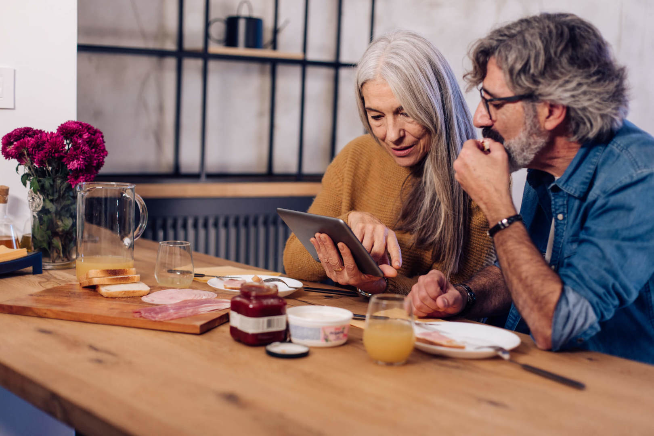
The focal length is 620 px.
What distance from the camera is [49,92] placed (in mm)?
1893

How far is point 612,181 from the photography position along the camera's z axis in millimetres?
1202

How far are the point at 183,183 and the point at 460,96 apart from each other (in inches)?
79.3

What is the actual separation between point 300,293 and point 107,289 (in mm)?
435

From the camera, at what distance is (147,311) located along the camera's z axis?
1.18m

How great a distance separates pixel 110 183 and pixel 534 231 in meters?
1.06

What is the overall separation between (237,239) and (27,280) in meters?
2.17

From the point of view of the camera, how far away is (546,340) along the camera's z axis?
110 centimetres

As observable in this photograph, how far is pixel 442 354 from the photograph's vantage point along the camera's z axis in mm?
1052

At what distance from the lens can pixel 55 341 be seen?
3.47ft

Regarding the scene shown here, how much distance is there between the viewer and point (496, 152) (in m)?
1.33

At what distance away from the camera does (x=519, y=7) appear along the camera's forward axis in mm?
3916

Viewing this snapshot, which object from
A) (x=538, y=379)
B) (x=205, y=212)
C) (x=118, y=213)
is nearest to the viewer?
(x=538, y=379)

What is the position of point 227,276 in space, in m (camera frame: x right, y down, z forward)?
(-0.25, 0.15, 1.57)

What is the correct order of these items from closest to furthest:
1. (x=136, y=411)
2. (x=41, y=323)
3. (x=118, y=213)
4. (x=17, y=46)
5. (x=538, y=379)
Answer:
(x=136, y=411), (x=538, y=379), (x=41, y=323), (x=118, y=213), (x=17, y=46)

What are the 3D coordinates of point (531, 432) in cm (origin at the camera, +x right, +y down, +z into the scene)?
(26, 27, 77)

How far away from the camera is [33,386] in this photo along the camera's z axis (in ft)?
2.96

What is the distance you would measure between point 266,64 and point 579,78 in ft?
9.06

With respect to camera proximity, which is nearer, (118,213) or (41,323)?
(41,323)

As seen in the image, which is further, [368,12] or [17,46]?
[368,12]

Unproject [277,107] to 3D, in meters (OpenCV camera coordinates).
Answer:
(-0.31, -0.69, 3.86)

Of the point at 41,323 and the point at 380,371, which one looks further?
the point at 41,323

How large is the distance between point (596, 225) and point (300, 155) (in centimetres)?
276
